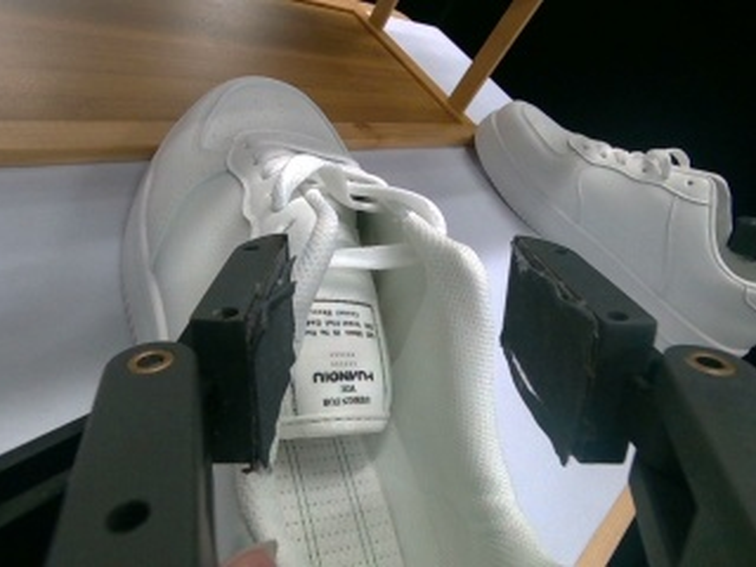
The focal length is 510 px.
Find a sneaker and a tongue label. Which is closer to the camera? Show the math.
Sneaker: pixel (634, 209), depth: about 38.7 cm
Tongue label: pixel (339, 393), depth: about 16.2 cm
Depths: 16.2 < 38.7
Closer: tongue label
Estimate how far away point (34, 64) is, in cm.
26.5
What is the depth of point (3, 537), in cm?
6.0
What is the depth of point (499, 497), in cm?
14.0
